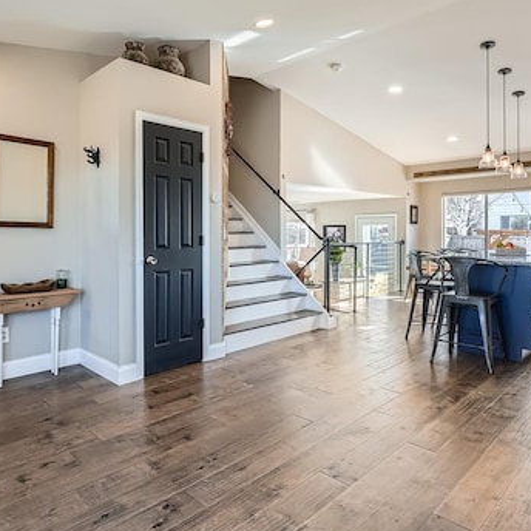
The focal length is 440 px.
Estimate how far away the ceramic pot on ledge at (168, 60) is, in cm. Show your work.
Endpoints: (170, 44), (171, 73)
Real span: about 26.2 cm
Span in pixels = sqrt((171 - 170)^2 + (73 - 44)^2) = 29 px
Distance from the camera = focal length * real span / span in pixels = 440 * 26.2 / 29 = 397.5 cm
